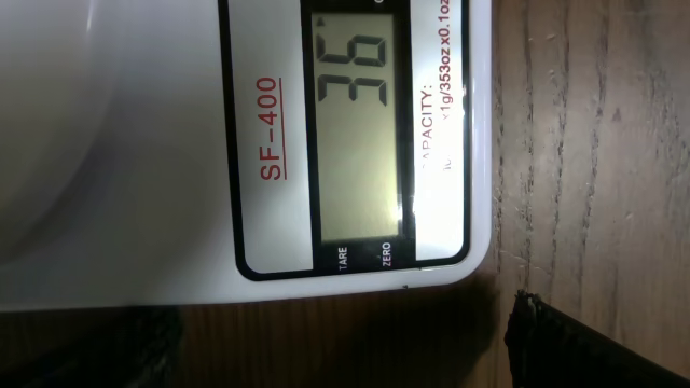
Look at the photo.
Please say if the scale at x=266, y=172 is on the left or right of the tool. left
Can you tell me how I should move the hand, sideways, vertically and forward or back, to get to the display at x=350, y=36? [inches] right 0, then up 3, then forward 1
The scale at x=266, y=172 — depth? [inches] Leave out the unit. 3
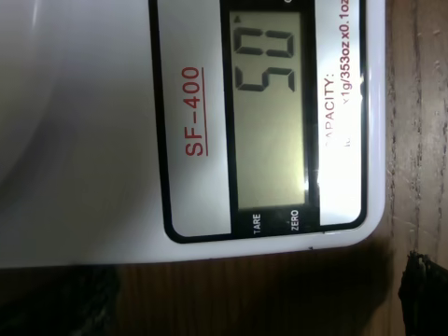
Please say if the scale at x=184, y=138 is on the left or right of the tool. left
The scale at x=184, y=138 — depth? [inches] Leave out the unit. 3
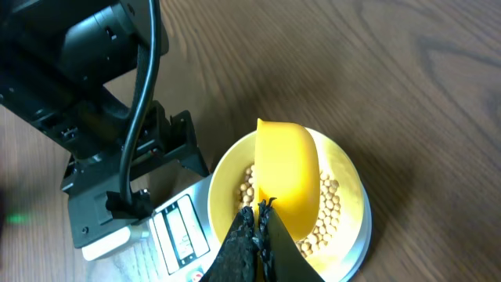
Please say if the scoop at x=287, y=171 is on the left or right of the tool. right
The scoop at x=287, y=171 — depth? [inches] Leave out the unit. 4
